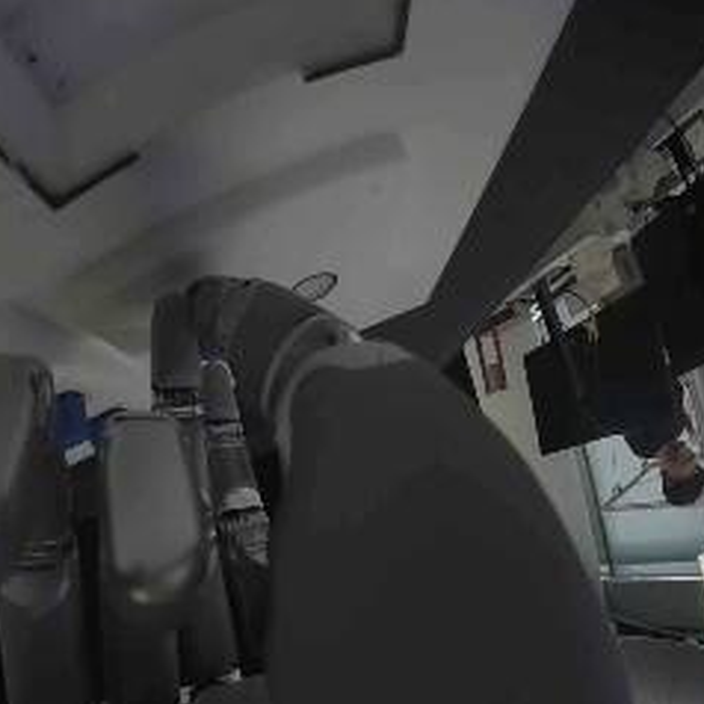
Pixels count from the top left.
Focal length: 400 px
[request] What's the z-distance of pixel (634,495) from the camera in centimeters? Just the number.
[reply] 294.6
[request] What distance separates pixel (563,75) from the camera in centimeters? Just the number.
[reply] 11.9
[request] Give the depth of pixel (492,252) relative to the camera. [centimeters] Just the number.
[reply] 24.9
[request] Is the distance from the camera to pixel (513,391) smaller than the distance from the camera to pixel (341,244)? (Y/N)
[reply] N.
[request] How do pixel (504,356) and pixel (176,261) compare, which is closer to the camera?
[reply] pixel (176,261)
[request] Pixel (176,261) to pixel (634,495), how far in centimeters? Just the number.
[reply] 393.7
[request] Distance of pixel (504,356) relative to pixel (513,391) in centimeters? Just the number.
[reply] 24.9
